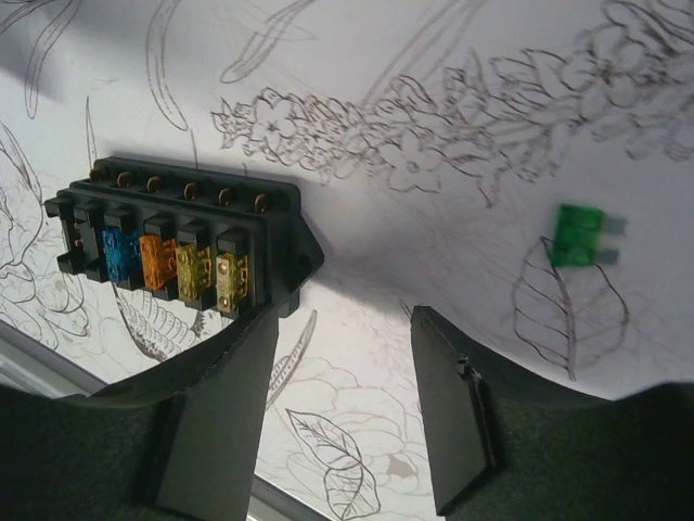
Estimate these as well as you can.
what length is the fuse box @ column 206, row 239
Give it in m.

Looks like 0.110 m.

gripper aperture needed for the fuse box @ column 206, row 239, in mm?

50 mm, roughly.

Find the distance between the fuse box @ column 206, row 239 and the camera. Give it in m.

It's 0.144 m away.

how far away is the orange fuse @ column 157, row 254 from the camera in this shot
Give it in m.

It's about 0.146 m away.

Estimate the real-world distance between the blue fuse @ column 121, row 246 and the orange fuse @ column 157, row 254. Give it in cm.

~1.9 cm

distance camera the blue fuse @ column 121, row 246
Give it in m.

Close to 0.154 m.

